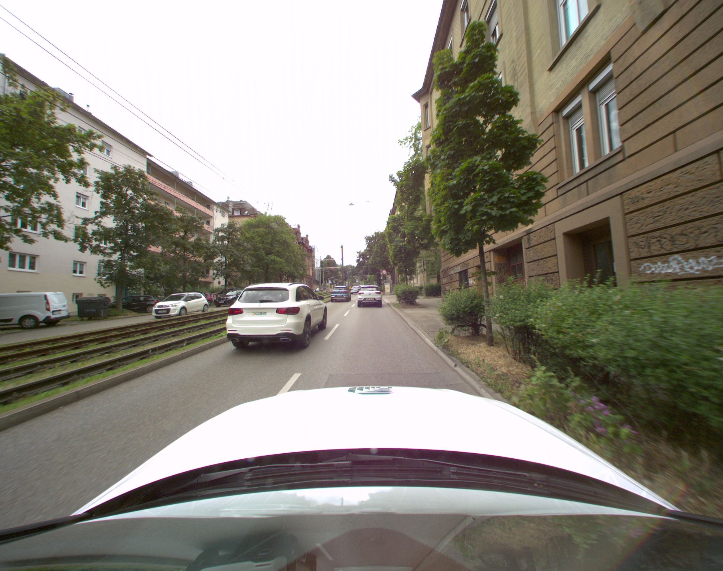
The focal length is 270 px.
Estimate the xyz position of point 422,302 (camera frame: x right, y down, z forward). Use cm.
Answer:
(403, 129, 1948)

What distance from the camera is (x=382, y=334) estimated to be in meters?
8.28

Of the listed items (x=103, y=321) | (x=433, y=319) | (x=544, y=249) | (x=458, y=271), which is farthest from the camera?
(x=103, y=321)

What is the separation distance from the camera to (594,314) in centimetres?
230

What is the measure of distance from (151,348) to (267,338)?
310 centimetres

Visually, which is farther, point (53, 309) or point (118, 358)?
point (53, 309)

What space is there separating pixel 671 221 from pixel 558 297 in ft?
11.8

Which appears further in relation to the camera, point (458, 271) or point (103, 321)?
point (103, 321)

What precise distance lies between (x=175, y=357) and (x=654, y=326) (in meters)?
7.08

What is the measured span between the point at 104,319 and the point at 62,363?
15.9 m

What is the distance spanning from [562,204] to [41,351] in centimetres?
1374

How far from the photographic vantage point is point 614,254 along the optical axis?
5521 millimetres

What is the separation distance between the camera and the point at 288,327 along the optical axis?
5568mm

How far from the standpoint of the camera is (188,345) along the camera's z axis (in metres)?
6.83

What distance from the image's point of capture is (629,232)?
17.1 feet

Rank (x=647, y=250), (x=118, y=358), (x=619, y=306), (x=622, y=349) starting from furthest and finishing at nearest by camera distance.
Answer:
(x=118, y=358) > (x=647, y=250) > (x=619, y=306) > (x=622, y=349)

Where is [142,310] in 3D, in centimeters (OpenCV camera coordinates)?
(-1748, 202, 2112)

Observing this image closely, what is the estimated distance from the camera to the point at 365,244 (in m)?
46.4

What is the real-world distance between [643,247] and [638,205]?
78 centimetres

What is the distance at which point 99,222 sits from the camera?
64.8 ft

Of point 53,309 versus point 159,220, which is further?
point 159,220

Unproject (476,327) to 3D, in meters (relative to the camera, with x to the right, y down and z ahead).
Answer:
(2.52, 0.98, 6.18)

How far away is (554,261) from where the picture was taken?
7.35 meters
